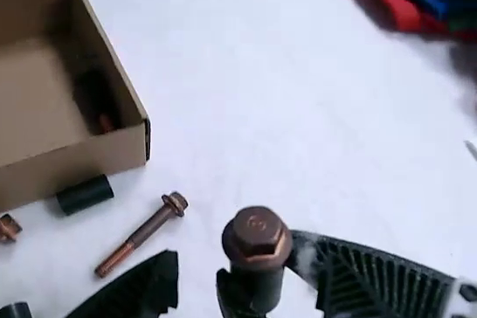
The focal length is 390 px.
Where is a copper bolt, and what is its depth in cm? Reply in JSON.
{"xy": [175, 204], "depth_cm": 26.2}
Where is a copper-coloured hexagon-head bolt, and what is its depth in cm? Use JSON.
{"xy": [256, 237], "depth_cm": 11.4}
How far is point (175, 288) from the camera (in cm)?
12.2
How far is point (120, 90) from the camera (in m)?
0.271
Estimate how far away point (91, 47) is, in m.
0.306
